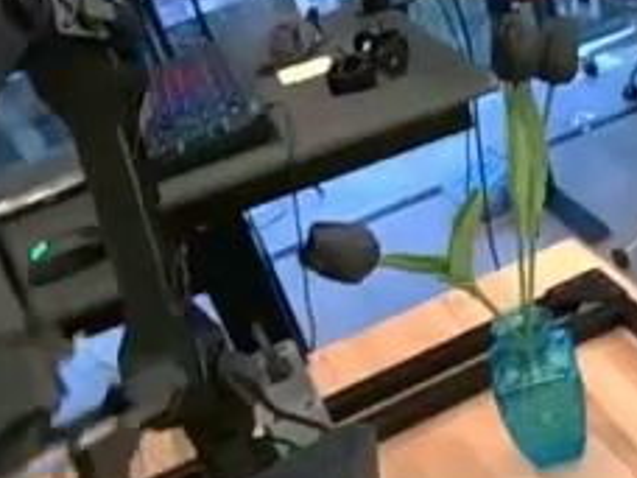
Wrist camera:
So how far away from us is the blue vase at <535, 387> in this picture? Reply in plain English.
The camera is 65.9 cm from the blue vase at <535, 387>.
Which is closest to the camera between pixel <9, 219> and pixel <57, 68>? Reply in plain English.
Pixel <57, 68> is nearer.
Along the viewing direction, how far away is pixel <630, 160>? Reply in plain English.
Estimated at 305.2 cm.
